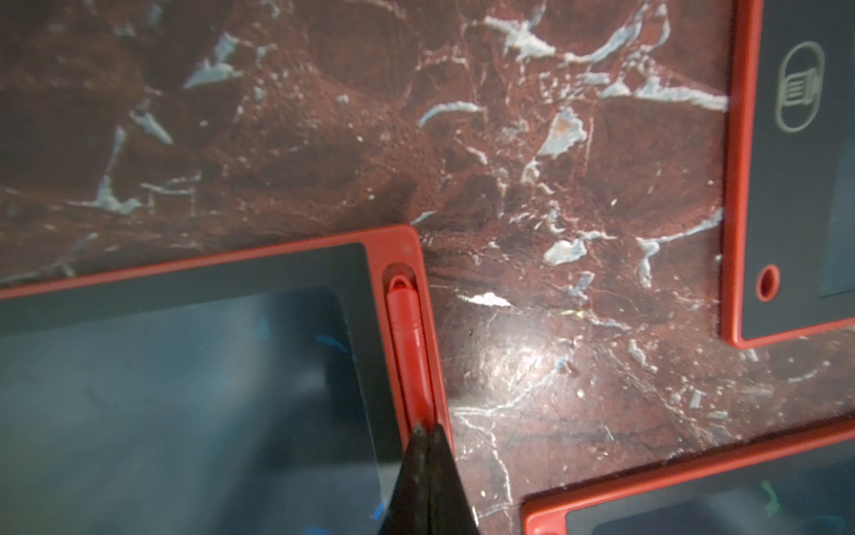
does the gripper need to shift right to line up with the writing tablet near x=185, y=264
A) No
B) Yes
A
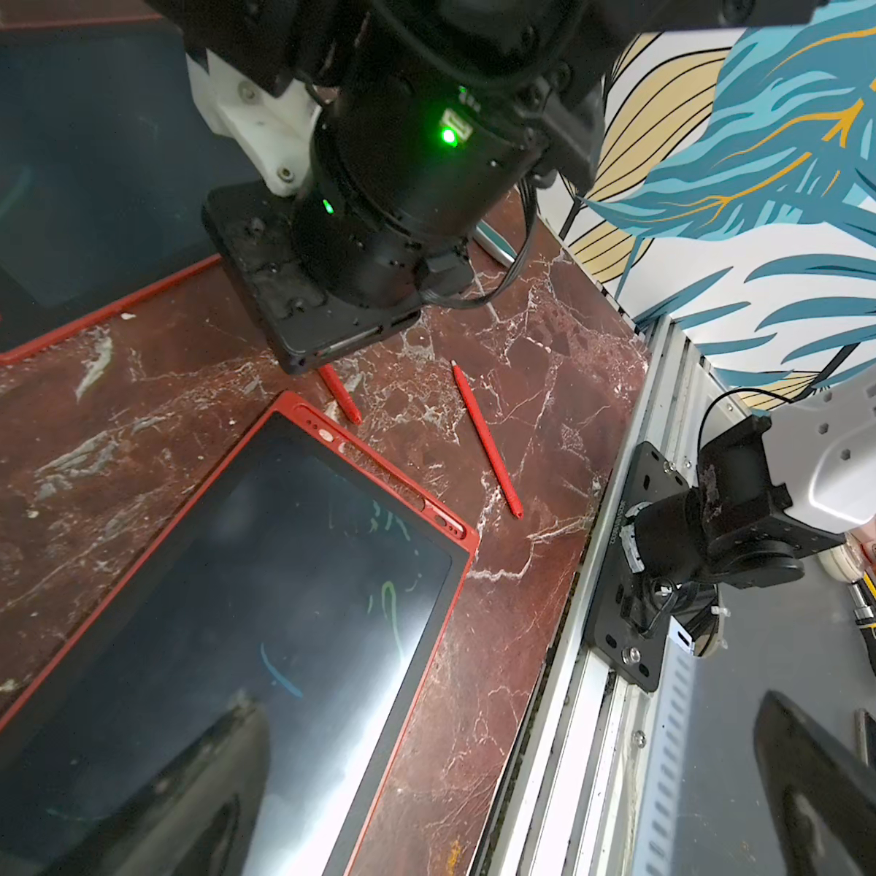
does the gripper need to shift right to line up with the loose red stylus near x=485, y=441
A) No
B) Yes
A
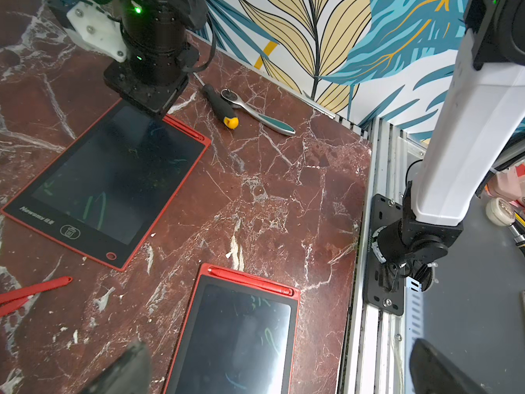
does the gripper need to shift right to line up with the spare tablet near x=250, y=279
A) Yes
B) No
B
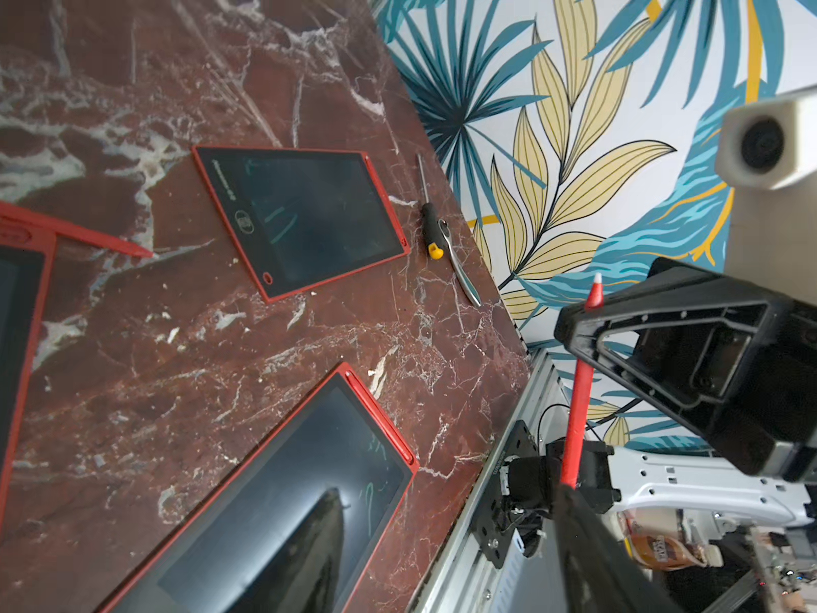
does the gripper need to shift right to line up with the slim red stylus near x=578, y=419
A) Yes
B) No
A
